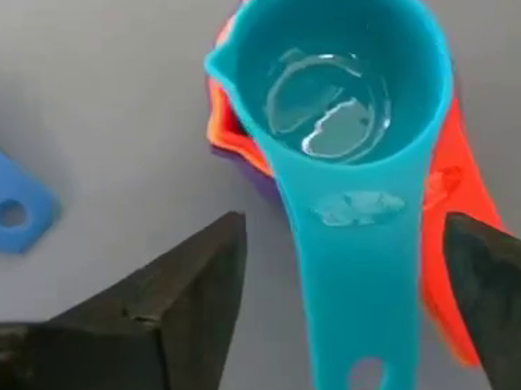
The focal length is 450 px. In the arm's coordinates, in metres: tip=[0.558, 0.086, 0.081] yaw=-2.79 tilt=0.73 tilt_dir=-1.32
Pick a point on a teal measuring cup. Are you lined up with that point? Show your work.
Teal measuring cup: at (336, 81)
Going straight down, the gripper lands at: (339, 239)
Gap right in the image ≈ 0.004 m
Gap up in the image ≈ 0.061 m
Image right, in the arm's axes = (cos(yaw), sin(yaw)) = (cos(-2.79), sin(-2.79)) = (-0.939, -0.344)
Image up, in the arm's axes = (-sin(yaw), cos(yaw)) = (0.344, -0.939)
Move = gap right * image right + gap up * image up = 0.004 * (-0.939, -0.344) + 0.061 * (0.344, -0.939) = (0.017, -0.059) m
Target = tip + move = (0.558, 0.086) + (0.017, -0.059) = (0.575, 0.027) m
Length of the move = sqrt(0.017^2 + (-0.059)^2) = 0.061 m
Lined up (within 0.02 m)? 0.061 >= 0.02, so no
